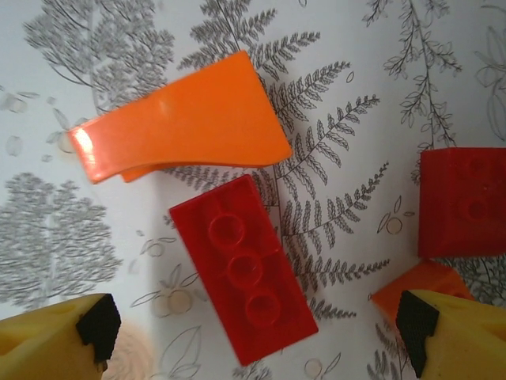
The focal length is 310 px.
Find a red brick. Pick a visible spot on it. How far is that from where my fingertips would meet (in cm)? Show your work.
Where the fingertips would meet: at (259, 307), depth ≈ 9.3 cm
Red brick: at (243, 269), depth ≈ 11.1 cm
Forward = object depth - fingertip depth = 11.1 - 9.3 = 1.8 cm
Right of the fingertips ≈ -0.5 cm
Down from the fingertips ≈ -0.7 cm
Total distance = √(forward² + right² + down²) = √(1.8² + (-0.5)² + (-0.7)²) = 2.0 cm
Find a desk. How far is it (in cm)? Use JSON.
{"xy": [380, 96], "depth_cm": 13.4}
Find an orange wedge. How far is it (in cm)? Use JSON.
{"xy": [185, 127], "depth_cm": 9.9}
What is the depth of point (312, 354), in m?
0.137
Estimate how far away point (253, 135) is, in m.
0.100
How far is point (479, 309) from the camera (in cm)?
7.6
